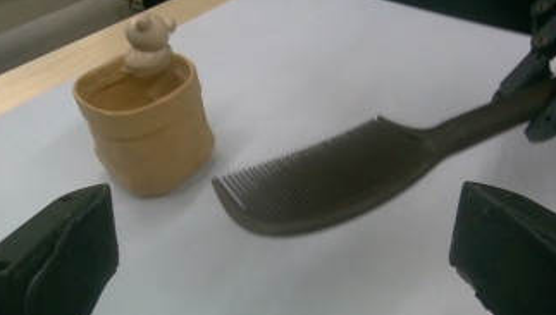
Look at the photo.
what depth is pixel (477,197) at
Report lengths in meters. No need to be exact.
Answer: Estimated at 0.09 m.
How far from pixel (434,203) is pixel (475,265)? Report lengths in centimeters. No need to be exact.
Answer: It's about 20 cm.
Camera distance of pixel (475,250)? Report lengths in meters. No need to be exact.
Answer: 0.09 m.
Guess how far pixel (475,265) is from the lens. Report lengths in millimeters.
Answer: Somewhere near 87 mm.
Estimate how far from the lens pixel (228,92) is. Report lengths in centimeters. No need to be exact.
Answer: Roughly 36 cm from the viewpoint.
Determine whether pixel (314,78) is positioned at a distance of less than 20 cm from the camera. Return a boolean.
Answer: False
